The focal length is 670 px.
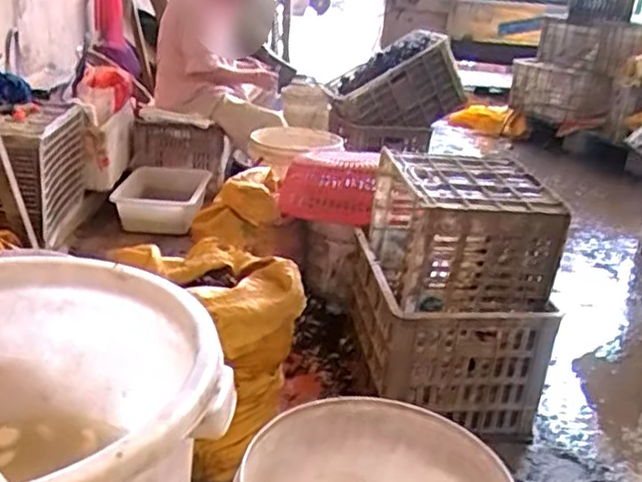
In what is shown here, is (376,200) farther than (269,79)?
No

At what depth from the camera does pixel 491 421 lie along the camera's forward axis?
1416 mm

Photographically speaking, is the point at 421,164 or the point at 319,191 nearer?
the point at 421,164

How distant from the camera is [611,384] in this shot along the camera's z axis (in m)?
1.726

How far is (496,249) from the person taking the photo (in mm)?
1288

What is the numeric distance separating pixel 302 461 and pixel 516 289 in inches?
26.26

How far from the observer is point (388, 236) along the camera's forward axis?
5.426 feet

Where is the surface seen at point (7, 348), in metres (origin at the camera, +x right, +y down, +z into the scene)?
(-0.427, 0.147, 0.913)

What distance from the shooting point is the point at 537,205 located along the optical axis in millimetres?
1273

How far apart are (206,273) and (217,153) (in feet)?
5.086

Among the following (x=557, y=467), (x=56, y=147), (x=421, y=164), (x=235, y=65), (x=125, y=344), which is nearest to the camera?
(x=125, y=344)

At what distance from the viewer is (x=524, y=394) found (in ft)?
4.508

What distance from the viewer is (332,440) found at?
0.885m

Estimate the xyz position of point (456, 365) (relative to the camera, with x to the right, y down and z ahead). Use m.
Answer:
(0.283, 0.258, 1.393)

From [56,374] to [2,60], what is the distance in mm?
1677

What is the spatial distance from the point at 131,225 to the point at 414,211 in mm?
1145

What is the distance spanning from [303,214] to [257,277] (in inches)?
21.03

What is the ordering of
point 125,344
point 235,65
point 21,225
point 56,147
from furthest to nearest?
point 235,65 > point 56,147 > point 21,225 > point 125,344

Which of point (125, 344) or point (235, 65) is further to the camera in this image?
point (235, 65)

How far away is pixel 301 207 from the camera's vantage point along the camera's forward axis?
1.717 m

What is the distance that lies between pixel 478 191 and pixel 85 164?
1.478 metres

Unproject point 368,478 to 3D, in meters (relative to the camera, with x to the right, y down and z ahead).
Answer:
(0.063, 0.316, 0.890)

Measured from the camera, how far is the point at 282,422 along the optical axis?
827mm
